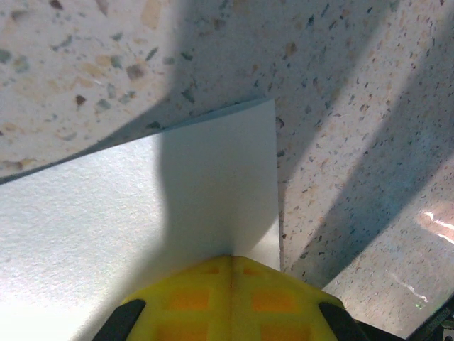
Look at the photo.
On which side, left or right, of the fingers is the paper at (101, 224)? -> Left.
What vertical jog, in the end effector's frame, puts the fingertips in line with the paper? (in cm) A rough figure will do. -> Up by 3 cm.
